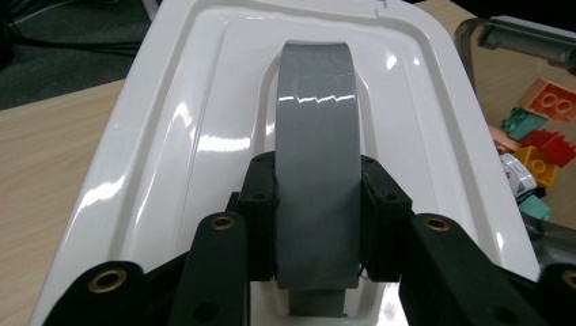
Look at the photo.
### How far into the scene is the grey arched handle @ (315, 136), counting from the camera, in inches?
3.5 in

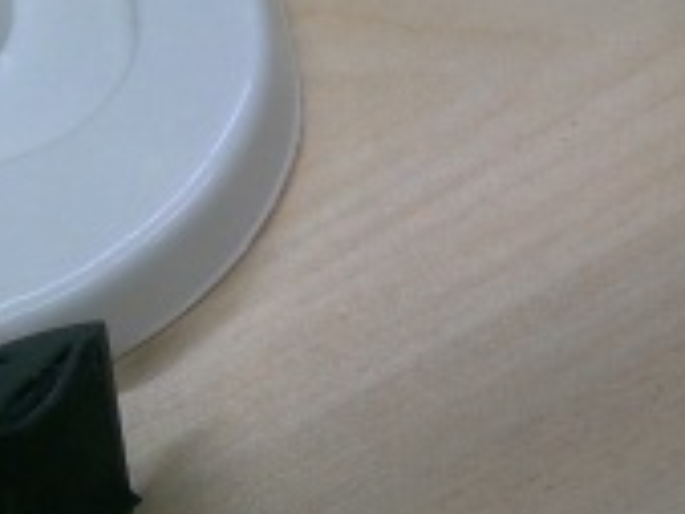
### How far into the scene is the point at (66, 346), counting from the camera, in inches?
3.3 in

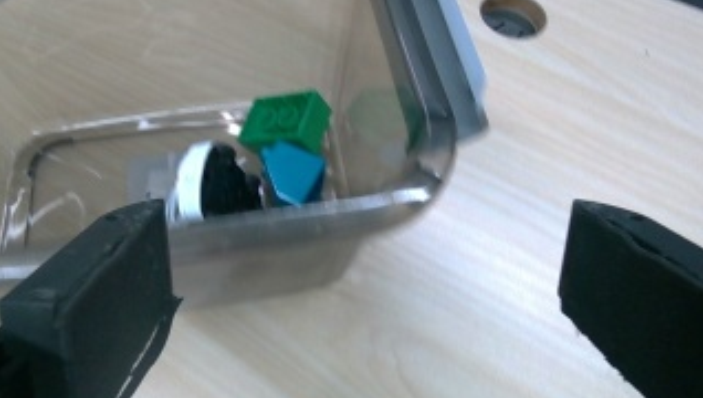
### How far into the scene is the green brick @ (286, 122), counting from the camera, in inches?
10.5 in

